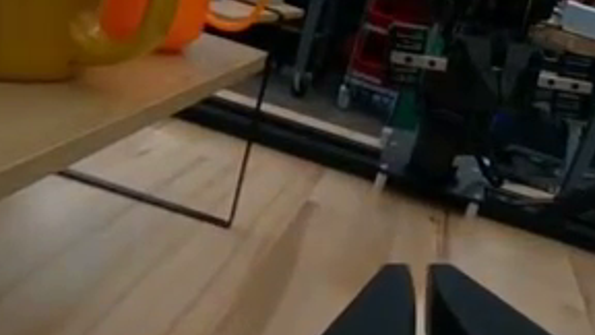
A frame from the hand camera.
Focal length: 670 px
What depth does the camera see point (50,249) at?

Close to 47.0 cm.

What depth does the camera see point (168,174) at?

Close to 63.8 cm.

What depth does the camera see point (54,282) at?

Close to 43.4 cm.

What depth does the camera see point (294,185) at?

Close to 69.0 cm.

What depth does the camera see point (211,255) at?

Close to 51.3 cm.

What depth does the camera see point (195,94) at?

Close to 38.5 cm.

